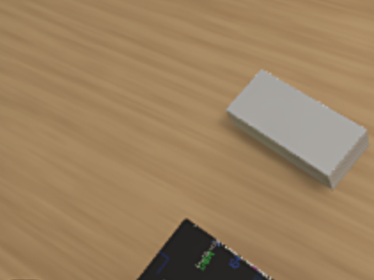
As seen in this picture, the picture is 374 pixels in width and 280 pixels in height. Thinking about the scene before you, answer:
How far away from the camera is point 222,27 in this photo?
325mm

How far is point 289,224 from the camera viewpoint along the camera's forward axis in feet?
0.792

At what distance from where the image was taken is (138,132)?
30.9cm

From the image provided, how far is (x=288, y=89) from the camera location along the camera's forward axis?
26.1cm
